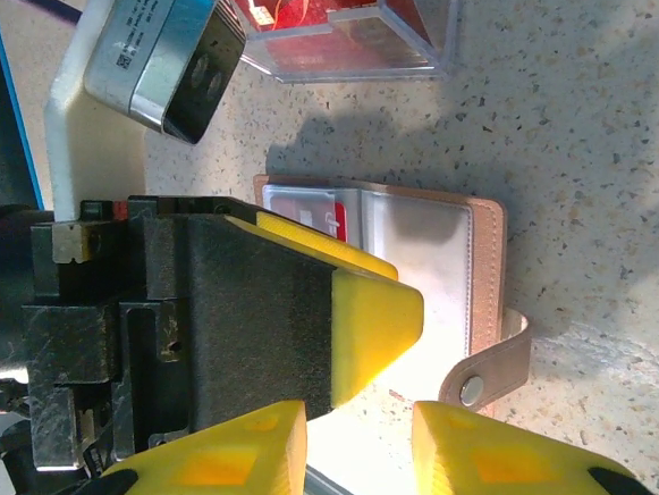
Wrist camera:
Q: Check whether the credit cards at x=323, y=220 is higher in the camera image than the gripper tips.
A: Yes.
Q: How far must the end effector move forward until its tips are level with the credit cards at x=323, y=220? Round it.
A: About 13 cm along the axis.
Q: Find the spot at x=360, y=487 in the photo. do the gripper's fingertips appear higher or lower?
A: In the photo, the gripper's fingertips appear higher than the spot at x=360, y=487.
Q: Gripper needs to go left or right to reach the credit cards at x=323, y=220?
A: Left, judging by the image.
